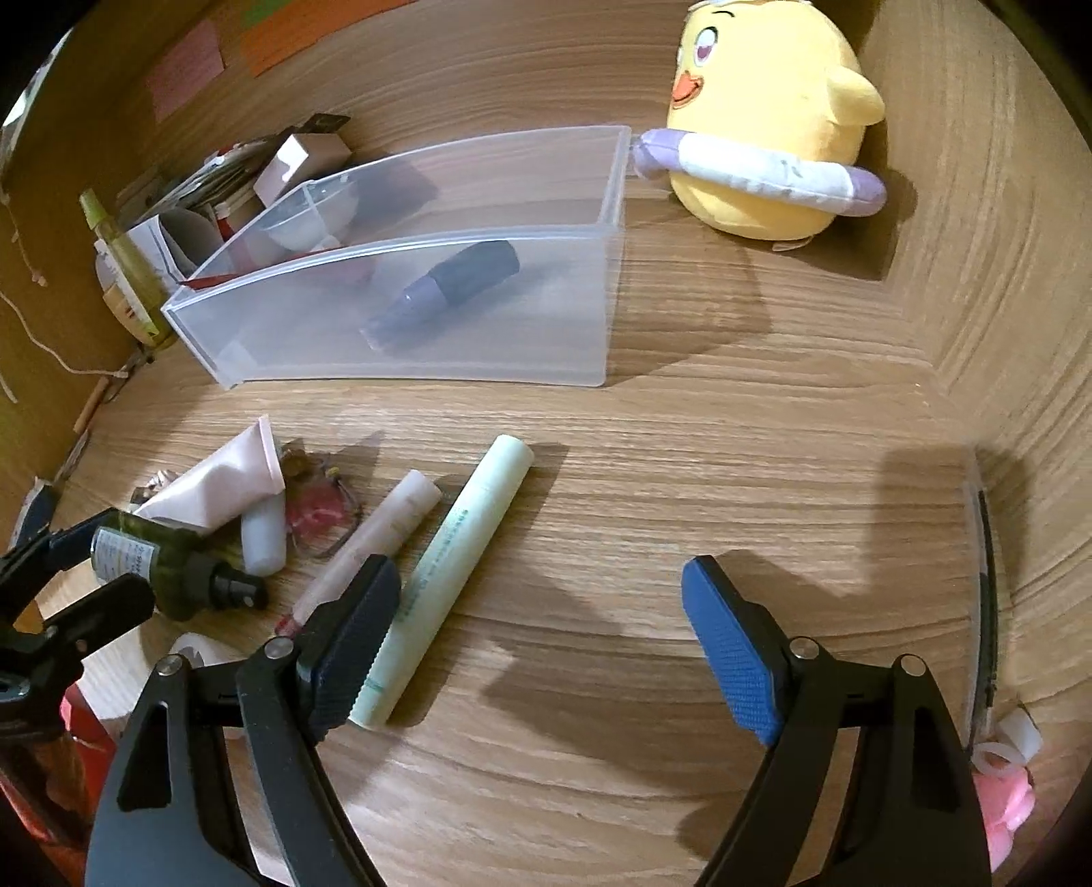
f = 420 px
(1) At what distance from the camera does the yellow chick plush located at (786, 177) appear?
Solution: approximately 13.5 cm
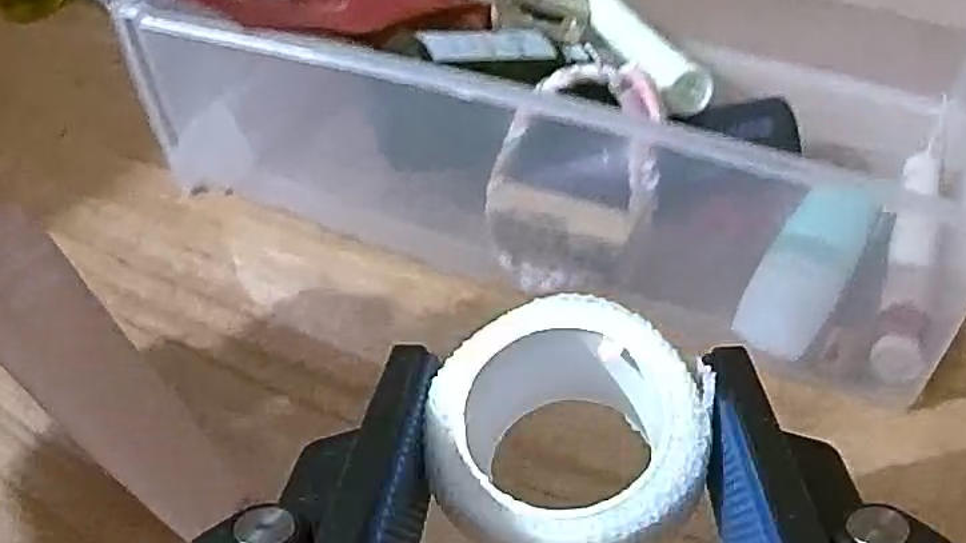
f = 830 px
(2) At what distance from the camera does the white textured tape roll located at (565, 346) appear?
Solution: approximately 11.5 cm
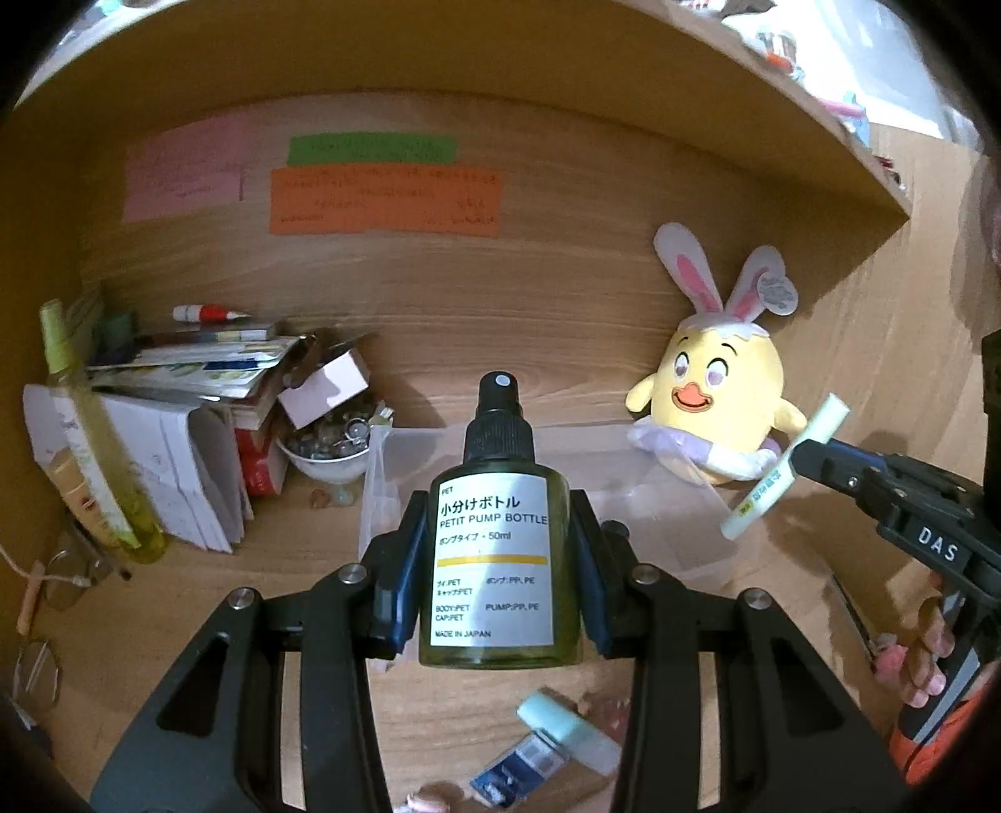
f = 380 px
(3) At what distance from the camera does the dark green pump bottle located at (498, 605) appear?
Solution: approximately 7.6 cm
